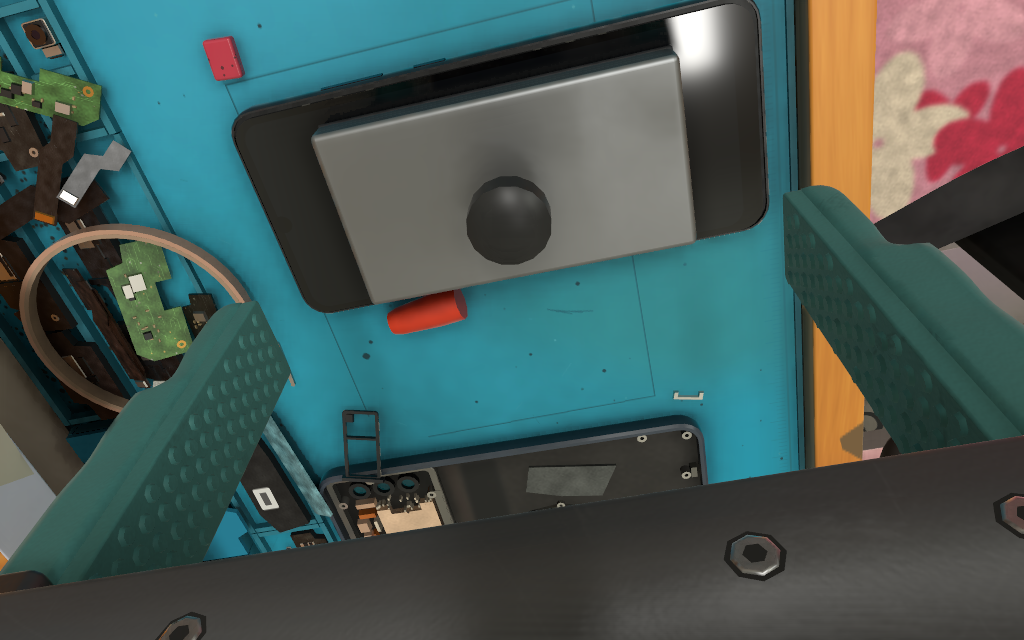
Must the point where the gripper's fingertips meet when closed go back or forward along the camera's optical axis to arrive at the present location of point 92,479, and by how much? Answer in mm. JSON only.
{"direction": "back", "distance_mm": 43}

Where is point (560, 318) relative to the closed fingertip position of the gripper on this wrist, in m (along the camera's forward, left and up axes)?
(0.115, -0.017, -0.006)

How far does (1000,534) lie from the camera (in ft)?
0.177

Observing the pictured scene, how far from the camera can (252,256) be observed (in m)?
0.255

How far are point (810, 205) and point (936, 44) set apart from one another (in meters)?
0.314

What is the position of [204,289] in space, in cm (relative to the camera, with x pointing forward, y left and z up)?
(26.2, 11.3, 1.1)

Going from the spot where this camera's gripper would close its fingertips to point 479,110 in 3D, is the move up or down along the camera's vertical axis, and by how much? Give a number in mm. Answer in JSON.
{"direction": "up", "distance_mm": 54}

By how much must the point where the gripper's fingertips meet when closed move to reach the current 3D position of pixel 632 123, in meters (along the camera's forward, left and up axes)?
(0.055, -0.034, 0.051)

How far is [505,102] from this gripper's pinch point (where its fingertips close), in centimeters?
7.6

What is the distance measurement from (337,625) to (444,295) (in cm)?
19.6

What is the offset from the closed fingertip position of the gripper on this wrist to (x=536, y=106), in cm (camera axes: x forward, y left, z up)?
(5.3, -0.6, 5.5)

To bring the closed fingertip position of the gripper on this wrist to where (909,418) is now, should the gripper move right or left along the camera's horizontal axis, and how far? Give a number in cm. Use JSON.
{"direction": "right", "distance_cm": 5.4}

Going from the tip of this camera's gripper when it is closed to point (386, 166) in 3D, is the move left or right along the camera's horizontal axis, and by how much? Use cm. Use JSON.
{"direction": "left", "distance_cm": 3.9}

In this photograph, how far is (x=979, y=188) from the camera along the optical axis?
416 millimetres

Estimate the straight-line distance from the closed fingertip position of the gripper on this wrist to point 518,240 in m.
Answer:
0.047

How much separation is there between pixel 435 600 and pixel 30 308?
25.4 centimetres

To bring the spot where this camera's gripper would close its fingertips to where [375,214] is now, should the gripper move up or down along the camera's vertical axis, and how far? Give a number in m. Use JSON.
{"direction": "up", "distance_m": 0.026}

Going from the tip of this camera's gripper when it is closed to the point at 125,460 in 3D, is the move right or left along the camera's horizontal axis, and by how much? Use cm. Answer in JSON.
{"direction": "left", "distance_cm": 6.2}

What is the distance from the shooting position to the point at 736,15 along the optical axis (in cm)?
20.4

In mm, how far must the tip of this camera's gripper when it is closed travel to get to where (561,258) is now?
81
